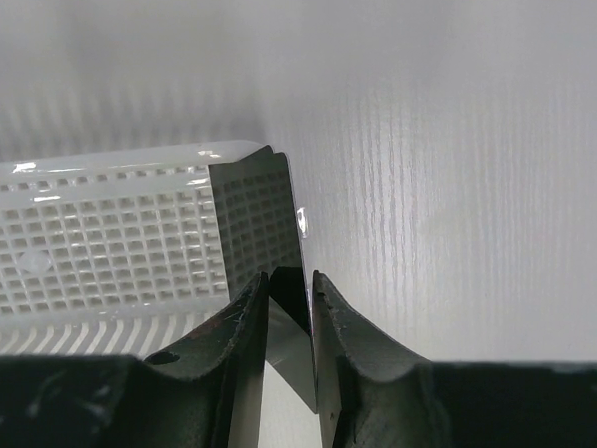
The distance separating the surface at 446,97 and the pinched credit card at 262,220 is roughly 109 mm.
Of the pinched credit card at 262,220 and the surface at 387,275, the lower depth value goes to the pinched credit card at 262,220.
Measured point to point, the surface at 387,275 and the surface at 149,2 are 178 mm apart.
The distance from the camera to the surface at 557,211 is 211 mm.
The camera is separated from the surface at 446,97 by 192 mm.
The straight-line distance between the surface at 557,211 and the surface at 171,387 is 231 mm.
The depth at the surface at 149,2 is 176 mm.
The distance separating the surface at 396,360 and the surface at 588,242 is roughly 206 mm.
